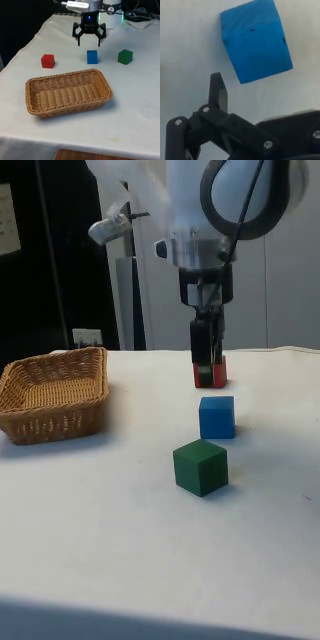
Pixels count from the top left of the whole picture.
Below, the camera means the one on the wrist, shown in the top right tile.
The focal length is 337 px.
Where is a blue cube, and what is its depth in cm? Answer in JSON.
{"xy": [255, 38], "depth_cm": 27.3}
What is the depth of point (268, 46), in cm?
27.8
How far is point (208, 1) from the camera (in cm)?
30.3
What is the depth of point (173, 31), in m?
0.32
